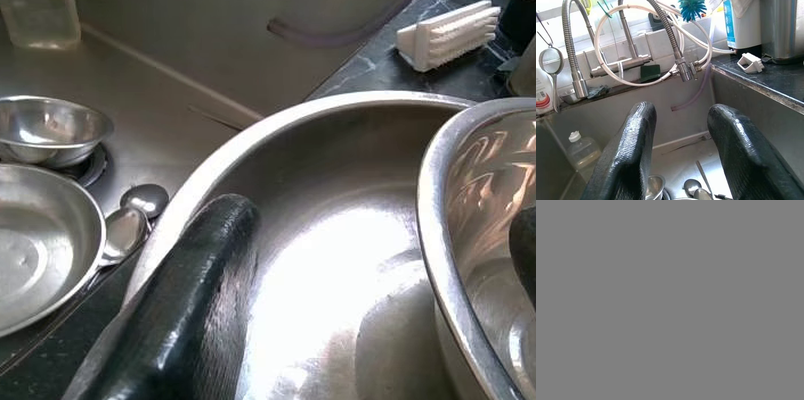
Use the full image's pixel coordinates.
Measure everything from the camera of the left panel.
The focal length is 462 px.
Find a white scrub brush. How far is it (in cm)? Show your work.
Position in the image: (448, 33)
Opposite edges: (442, 14), (458, 57)
Size in the image = √((458 - 442)² + (57 - 14)²) = 46 px
Real size ≈ 2.4 cm
Distance = focal length × real size / size in the image = 462 × 2.4 / 46 = 24.1 cm
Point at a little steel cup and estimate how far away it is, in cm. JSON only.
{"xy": [39, 129], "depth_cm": 44.6}
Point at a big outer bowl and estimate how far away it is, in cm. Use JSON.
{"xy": [299, 316], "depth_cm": 12.8}
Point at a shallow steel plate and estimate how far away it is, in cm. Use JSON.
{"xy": [12, 248], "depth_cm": 36.3}
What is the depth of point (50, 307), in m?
0.327
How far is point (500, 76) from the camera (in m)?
0.262
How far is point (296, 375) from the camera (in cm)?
11.5
